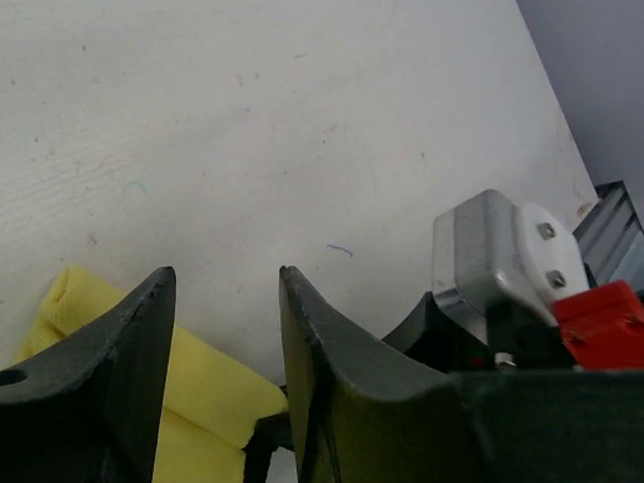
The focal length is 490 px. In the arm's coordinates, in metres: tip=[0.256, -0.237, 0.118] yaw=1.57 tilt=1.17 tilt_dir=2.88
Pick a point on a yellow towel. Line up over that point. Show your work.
Yellow towel: pixel (215, 399)
Spot straight below the gripper: (113, 290)
Gap right in the picture ≈ 0.046 m
Gap up in the picture ≈ -0.052 m
Picture right, in the arm's axes = (cos(yaw), sin(yaw)) = (cos(1.57), sin(1.57)) = (0.001, 1.000)
Picture up, in the arm's axes = (-sin(yaw), cos(yaw)) = (-1.000, 0.001)
Move = gap right × picture right + gap up × picture up = 0.046 × (0.001, 1.000) + (-0.052) × (-1.000, 0.001) = (0.052, 0.046) m
Target = tip + move = (0.256, -0.237) + (0.052, 0.046) = (0.308, -0.191) m
Length of the move = √(0.052² + 0.046²) = 0.069 m
Lined up to begin with (within 0.02 m)? 0.069 ≥ 0.02, so no
